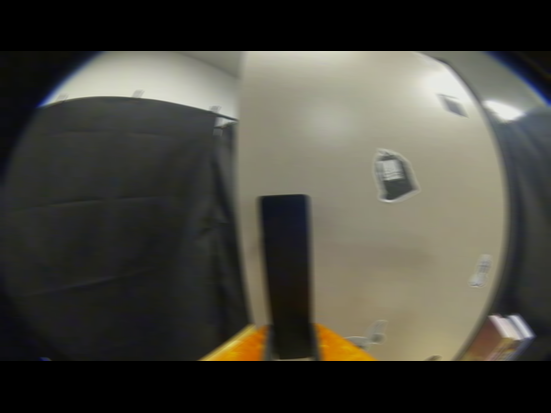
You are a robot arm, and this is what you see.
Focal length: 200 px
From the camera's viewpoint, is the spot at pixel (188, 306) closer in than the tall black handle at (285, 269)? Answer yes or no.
No

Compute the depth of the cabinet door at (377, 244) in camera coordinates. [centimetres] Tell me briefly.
Maybe 14.6 centimeters.

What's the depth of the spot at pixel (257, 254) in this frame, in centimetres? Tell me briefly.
Its depth is about 15.0 centimeters.

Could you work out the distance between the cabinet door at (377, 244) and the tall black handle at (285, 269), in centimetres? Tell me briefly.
About 8.0 centimeters, straight-line.

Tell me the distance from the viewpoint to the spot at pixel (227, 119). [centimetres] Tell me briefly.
Looks like 134.2 centimeters.

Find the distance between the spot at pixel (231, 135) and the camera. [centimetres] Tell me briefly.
Maybe 121.5 centimeters.

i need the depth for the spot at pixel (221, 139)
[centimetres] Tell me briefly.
Somewhere near 122.3 centimeters.

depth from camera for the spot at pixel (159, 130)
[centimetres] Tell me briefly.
That's 88.5 centimeters.

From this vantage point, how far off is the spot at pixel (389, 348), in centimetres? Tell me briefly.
It's 13.1 centimeters away.

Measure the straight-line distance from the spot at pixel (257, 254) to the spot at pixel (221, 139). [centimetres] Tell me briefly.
Around 124.4 centimeters, point to point.

